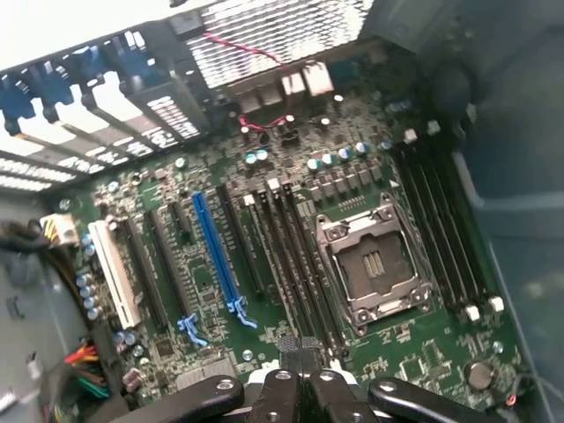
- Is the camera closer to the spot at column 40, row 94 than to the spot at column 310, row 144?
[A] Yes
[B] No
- [A] Yes
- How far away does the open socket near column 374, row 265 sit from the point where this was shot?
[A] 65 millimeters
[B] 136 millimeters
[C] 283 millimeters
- [C] 283 millimeters
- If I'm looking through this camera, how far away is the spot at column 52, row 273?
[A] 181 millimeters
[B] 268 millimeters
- [B] 268 millimeters
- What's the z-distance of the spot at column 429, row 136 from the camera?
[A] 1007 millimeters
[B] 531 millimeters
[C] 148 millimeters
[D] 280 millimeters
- [D] 280 millimeters
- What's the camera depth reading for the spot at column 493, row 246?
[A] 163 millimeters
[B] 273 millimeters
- [B] 273 millimeters
